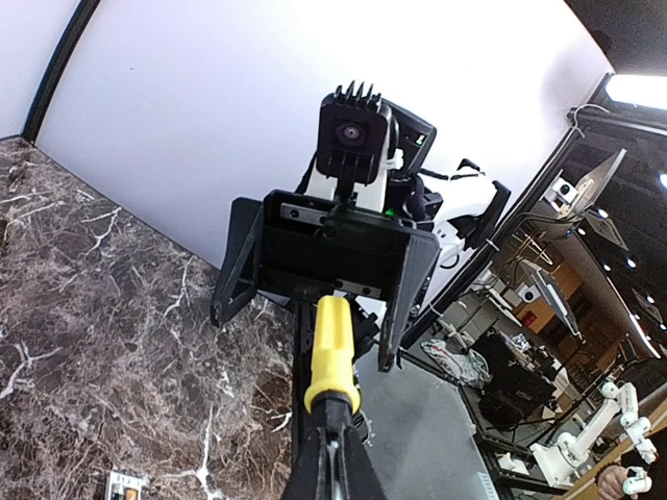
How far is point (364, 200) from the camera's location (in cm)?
25.0

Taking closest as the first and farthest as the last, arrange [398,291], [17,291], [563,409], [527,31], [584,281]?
[398,291]
[17,291]
[527,31]
[563,409]
[584,281]

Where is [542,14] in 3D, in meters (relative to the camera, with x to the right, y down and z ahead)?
(0.470, -0.513, 0.553)

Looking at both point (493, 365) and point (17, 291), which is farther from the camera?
point (493, 365)

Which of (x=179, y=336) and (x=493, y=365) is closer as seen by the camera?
(x=179, y=336)

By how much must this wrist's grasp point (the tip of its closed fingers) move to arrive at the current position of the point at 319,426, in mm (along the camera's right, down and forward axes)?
(-4, -2, 5)

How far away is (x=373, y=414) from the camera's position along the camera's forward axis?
1.942 feet

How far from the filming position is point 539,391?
2.979 m

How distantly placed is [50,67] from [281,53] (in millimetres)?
500

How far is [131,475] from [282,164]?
57.0 cm

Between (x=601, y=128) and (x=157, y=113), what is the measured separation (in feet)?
2.974

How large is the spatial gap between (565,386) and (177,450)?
493.6cm

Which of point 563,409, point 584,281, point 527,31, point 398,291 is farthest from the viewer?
point 584,281

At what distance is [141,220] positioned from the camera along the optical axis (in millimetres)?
630

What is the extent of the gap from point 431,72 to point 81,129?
73.0cm

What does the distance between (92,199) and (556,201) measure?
979 millimetres

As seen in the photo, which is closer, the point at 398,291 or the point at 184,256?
the point at 398,291

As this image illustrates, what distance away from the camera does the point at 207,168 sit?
0.665 metres

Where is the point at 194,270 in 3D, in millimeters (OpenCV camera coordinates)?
(-236, 34, 618)

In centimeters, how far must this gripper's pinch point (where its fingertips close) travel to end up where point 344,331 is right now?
5.7

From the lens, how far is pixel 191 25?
1.815 ft

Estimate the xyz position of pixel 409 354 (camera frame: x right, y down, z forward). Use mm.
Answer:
(223, 272, 904)

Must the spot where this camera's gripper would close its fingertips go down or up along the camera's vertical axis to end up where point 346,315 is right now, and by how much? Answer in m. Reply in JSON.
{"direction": "up", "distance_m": 0.025}

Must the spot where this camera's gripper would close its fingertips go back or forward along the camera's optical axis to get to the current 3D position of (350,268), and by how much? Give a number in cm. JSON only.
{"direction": "forward", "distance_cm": 14.4}

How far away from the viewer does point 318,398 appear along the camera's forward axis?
0.362ft

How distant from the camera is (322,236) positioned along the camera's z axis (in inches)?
8.75

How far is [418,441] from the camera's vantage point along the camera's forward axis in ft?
1.958
